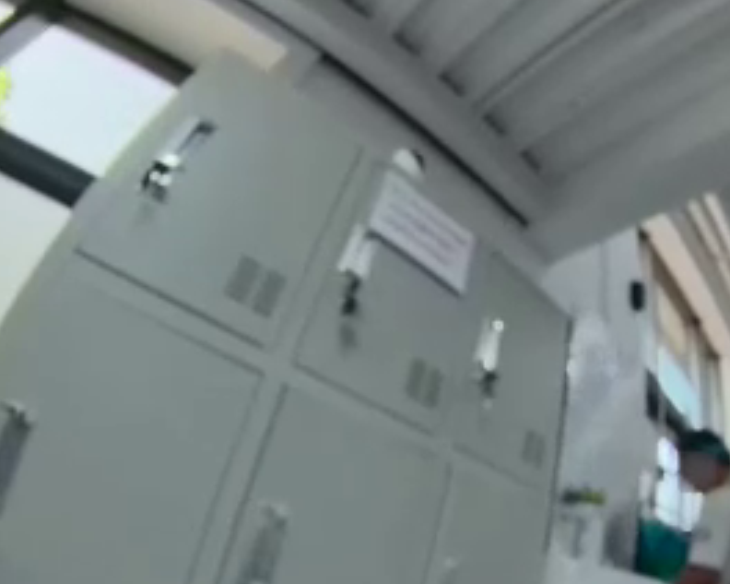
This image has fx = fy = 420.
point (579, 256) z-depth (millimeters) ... 2173
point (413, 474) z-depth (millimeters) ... 547
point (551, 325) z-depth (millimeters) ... 896
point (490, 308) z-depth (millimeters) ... 786
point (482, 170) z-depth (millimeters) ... 1754
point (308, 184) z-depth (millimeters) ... 653
